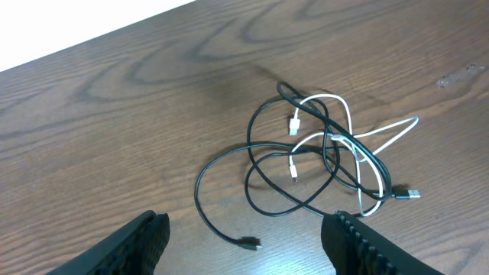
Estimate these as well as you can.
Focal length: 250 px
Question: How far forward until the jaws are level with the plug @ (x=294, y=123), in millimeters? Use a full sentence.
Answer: Along the gripper's pointing direction, the plug @ (x=294, y=123) lies ahead of the fingertips by 281 mm.

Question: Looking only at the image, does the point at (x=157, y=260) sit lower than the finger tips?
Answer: Yes.

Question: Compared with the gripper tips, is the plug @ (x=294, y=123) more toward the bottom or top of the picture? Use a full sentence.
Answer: The plug @ (x=294, y=123) is nearer the top of the picture than the gripper tips.

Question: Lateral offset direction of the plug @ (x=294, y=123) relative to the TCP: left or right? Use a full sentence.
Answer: The side of the gripper that the plug @ (x=294, y=123) is on is the right.

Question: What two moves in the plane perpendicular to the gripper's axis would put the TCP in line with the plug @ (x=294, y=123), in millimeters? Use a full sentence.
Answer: The sideways and vertical offset from the gripper's axis to the plug @ (x=294, y=123) is 74 mm to the right and 76 mm down.

